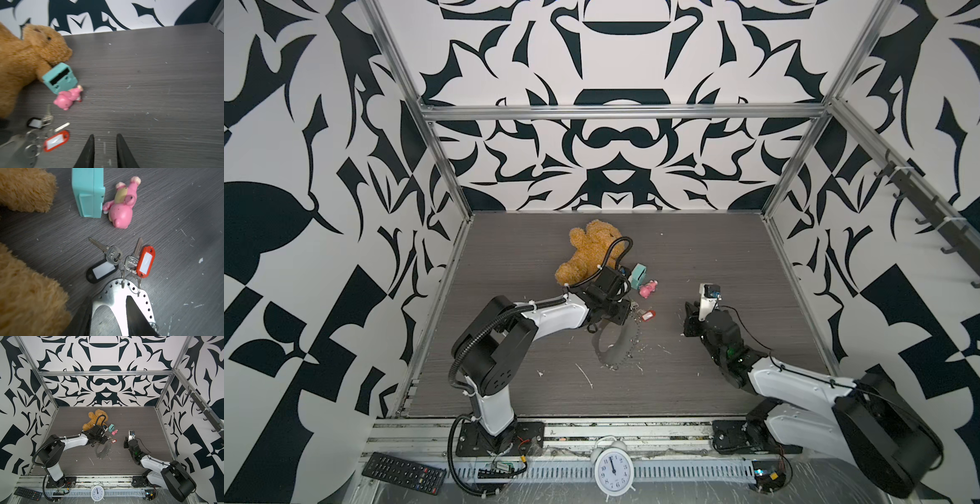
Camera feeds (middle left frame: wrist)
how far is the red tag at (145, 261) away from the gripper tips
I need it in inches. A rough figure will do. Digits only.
3

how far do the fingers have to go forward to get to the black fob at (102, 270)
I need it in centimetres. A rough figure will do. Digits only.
4

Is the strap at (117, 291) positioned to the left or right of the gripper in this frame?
right

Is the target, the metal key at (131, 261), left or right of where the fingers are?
right

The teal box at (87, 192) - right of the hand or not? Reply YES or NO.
NO

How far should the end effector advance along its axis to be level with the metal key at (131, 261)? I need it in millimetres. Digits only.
59

